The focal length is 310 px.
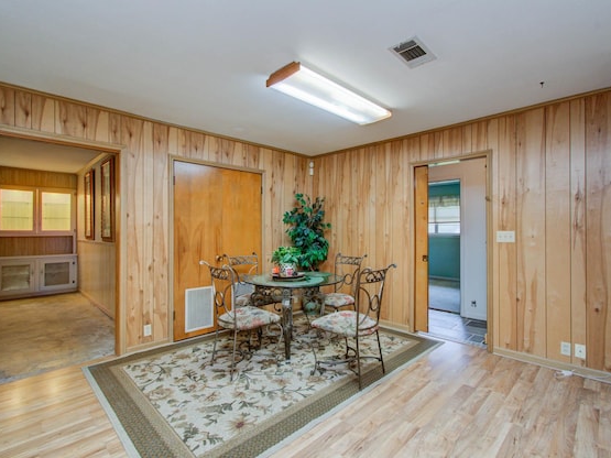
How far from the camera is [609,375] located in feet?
8.51

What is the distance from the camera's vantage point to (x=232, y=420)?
2118 millimetres

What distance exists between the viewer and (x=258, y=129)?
3.76 meters

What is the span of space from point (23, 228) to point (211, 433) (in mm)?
6648

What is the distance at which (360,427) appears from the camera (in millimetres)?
2039

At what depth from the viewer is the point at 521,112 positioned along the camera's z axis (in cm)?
307

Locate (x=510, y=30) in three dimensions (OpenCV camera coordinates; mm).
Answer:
(1248, -1211, 1877)

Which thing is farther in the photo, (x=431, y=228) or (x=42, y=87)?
(x=431, y=228)

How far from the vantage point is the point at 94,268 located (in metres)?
5.62

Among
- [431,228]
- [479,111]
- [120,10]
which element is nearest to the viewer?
[120,10]

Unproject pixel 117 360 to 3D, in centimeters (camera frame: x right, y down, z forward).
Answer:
(-184, 129, 309)

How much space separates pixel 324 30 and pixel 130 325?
3.24m

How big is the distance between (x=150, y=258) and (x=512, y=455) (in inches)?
137

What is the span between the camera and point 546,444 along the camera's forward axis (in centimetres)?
187

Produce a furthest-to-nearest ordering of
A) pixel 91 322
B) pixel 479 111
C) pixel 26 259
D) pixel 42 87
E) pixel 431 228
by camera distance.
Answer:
pixel 431 228 → pixel 26 259 → pixel 91 322 → pixel 479 111 → pixel 42 87

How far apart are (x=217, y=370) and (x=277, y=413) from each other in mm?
904

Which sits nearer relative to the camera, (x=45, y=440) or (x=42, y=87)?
(x=45, y=440)

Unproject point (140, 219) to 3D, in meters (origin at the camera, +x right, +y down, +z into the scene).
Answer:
(-1.77, -0.10, 3.37)

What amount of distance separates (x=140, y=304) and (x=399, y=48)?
337 centimetres

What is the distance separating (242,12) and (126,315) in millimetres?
2985

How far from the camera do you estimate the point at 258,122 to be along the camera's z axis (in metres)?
3.53

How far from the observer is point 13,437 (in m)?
1.97

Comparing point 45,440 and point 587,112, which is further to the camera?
point 587,112
